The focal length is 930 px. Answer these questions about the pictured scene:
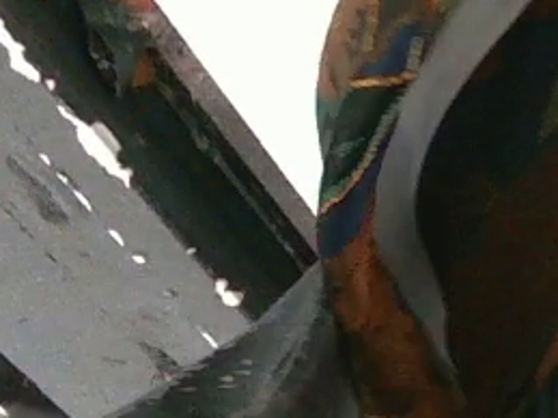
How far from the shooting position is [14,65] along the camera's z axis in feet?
0.44

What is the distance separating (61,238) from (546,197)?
0.242 feet

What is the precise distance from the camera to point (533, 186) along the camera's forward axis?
0.12 m

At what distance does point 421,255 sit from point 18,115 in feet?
0.20

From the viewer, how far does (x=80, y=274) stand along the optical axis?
0.498ft

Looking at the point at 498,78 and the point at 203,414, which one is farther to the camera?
the point at 498,78

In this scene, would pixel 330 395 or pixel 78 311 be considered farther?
pixel 78 311

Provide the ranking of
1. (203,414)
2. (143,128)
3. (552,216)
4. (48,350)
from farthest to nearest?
(48,350)
(143,128)
(552,216)
(203,414)

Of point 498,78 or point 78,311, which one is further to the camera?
point 78,311

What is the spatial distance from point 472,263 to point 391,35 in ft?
0.11

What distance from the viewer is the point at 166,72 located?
13.5 centimetres

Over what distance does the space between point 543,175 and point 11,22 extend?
0.243 feet

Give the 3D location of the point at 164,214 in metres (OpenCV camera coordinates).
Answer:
(-0.016, 0.001, 0.145)

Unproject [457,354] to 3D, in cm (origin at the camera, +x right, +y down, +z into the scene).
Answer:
(2.5, 2.0, 12.8)

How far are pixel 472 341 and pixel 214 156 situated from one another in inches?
1.84

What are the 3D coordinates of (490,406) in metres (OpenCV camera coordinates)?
(0.029, 0.027, 0.124)

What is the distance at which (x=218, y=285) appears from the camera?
15.1 cm

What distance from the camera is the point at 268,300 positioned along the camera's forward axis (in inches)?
6.01

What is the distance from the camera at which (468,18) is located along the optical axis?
0.405 feet

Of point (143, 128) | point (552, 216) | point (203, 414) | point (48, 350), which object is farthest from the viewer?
point (48, 350)

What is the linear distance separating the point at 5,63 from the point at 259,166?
0.123ft

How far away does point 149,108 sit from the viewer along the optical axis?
0.14m

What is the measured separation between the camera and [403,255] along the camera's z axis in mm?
131
